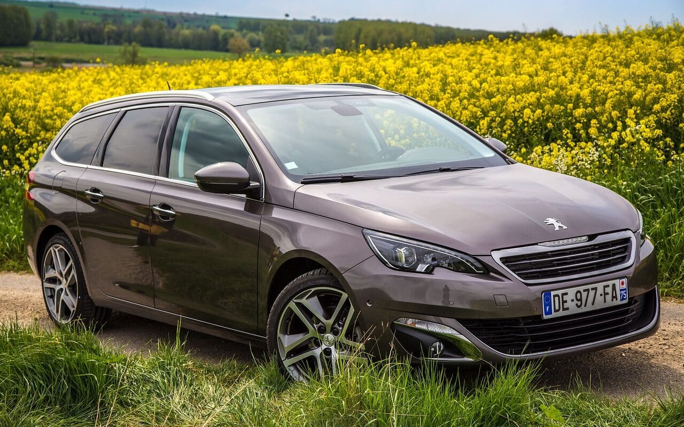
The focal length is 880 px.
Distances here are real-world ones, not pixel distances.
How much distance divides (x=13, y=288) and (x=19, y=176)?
3799 millimetres

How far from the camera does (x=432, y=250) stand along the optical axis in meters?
3.96

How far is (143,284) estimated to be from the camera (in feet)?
18.0

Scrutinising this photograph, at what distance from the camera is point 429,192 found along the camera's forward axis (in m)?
4.45

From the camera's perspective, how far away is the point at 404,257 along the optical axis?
3.97m

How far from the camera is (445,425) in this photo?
11.1 feet

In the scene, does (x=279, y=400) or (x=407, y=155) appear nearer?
(x=279, y=400)

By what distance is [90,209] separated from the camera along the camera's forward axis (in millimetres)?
5938

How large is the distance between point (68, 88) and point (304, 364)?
12767mm

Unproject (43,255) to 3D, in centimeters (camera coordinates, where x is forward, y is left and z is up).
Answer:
(660, 225, -32)

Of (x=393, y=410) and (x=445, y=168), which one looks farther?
(x=445, y=168)

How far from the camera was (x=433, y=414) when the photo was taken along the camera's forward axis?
11.2 feet

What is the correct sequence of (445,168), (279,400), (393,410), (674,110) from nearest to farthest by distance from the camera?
(393,410), (279,400), (445,168), (674,110)

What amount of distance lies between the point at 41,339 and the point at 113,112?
221 cm

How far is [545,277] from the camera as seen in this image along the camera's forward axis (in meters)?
3.96

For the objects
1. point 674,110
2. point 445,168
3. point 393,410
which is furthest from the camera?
point 674,110

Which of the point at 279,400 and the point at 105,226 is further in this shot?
the point at 105,226

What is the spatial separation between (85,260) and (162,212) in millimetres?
1090

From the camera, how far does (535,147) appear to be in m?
9.41

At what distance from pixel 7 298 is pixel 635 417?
5.92 metres

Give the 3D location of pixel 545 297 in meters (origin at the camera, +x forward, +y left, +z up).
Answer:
(3.92, -0.91, -0.37)

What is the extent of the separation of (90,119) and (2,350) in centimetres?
250

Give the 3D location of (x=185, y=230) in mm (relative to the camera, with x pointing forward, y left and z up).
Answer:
(5078, 909, -101)
